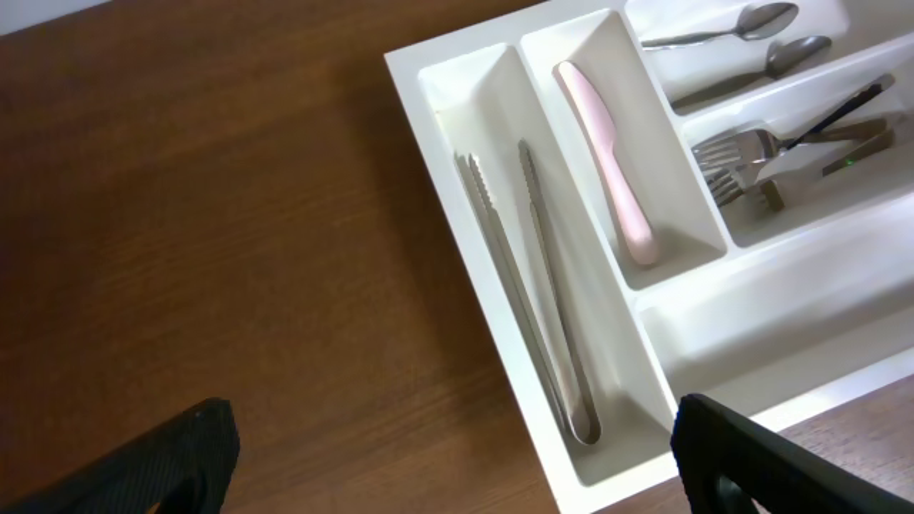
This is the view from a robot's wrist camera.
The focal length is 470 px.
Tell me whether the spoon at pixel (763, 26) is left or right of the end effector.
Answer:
right
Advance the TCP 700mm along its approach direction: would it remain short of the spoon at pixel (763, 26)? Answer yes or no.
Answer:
no
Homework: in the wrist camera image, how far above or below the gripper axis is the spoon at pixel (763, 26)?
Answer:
up by 77mm
